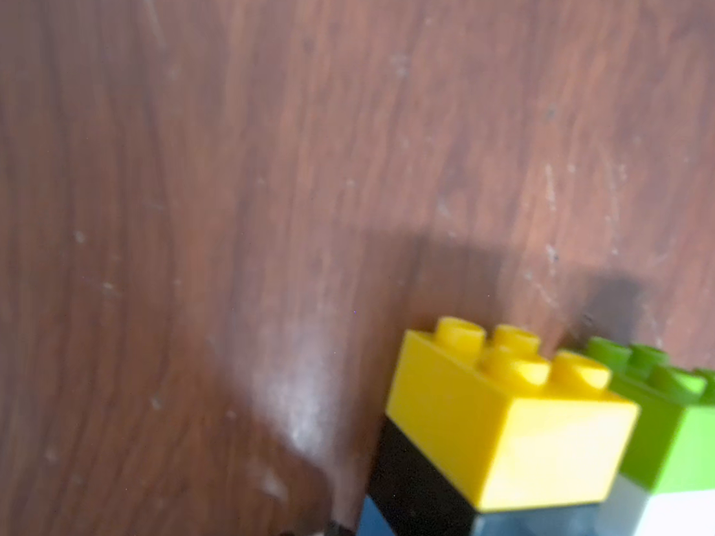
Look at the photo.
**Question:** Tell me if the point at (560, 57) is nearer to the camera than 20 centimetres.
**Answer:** yes

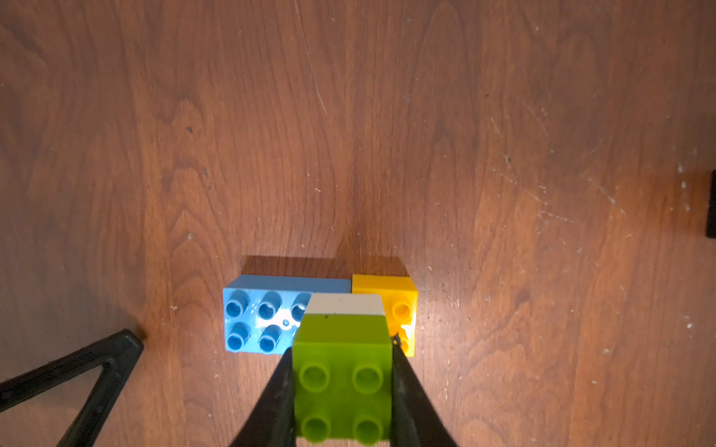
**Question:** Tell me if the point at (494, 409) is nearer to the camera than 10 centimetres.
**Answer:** no

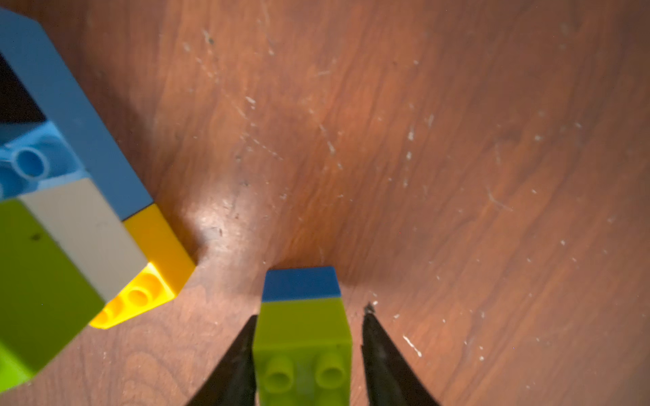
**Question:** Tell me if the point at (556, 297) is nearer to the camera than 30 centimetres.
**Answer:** yes

